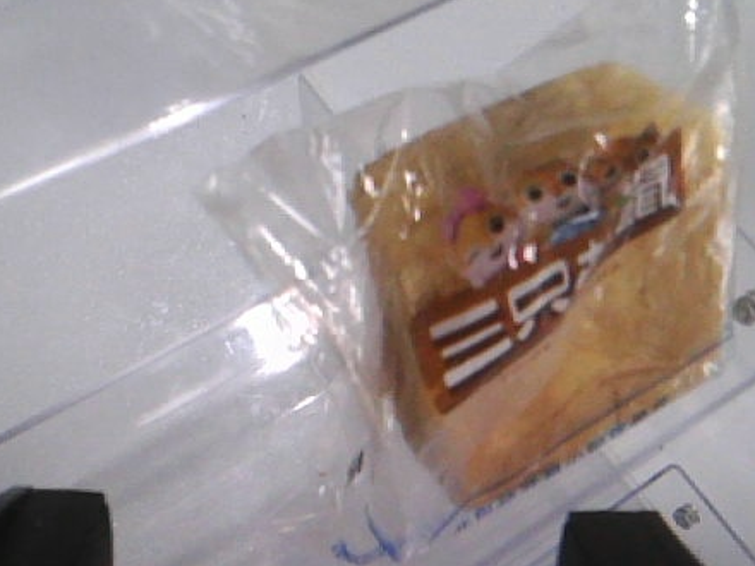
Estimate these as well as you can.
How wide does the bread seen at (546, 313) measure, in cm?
7.5 centimetres

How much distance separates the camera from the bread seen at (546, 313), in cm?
15.1 centimetres

